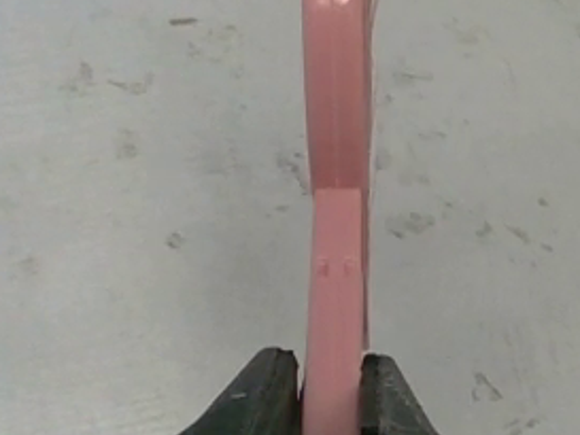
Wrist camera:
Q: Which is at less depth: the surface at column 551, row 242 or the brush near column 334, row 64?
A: the brush near column 334, row 64
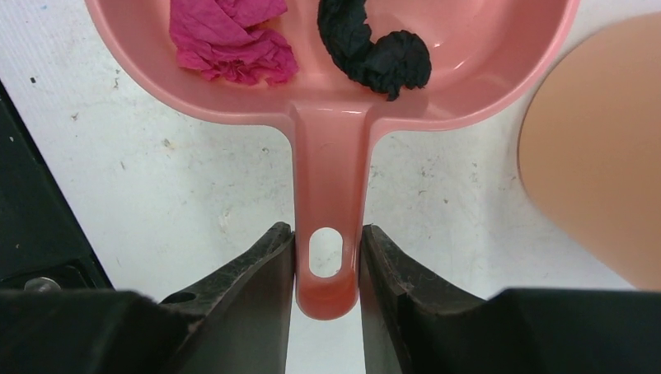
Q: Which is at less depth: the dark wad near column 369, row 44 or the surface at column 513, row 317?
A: the surface at column 513, row 317
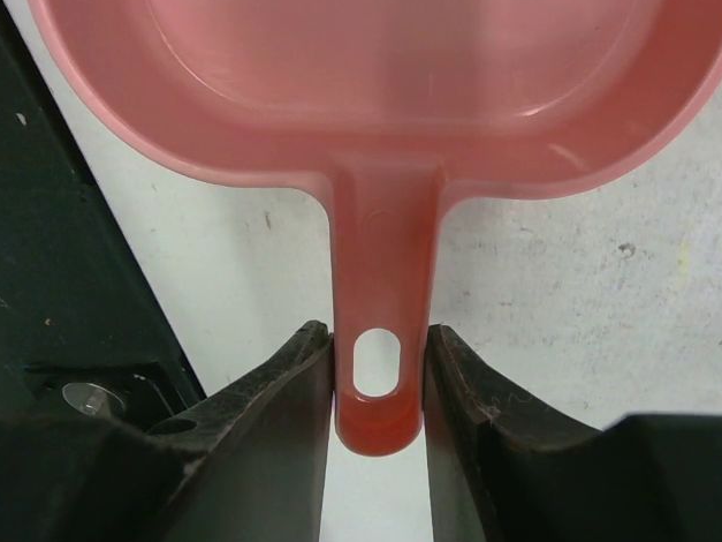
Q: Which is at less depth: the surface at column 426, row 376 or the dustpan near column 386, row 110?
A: the surface at column 426, row 376
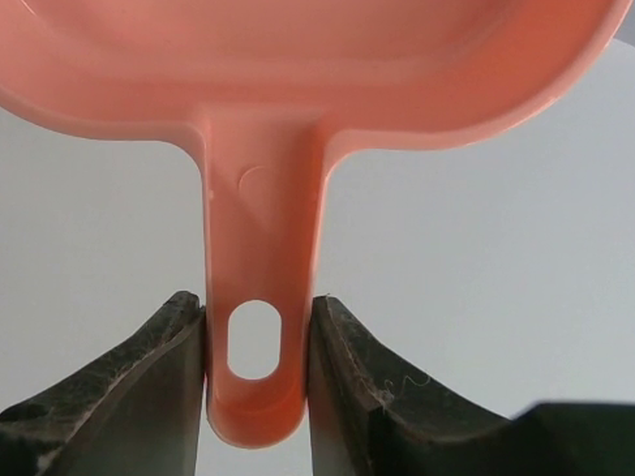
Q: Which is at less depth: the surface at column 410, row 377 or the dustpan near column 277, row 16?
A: the surface at column 410, row 377
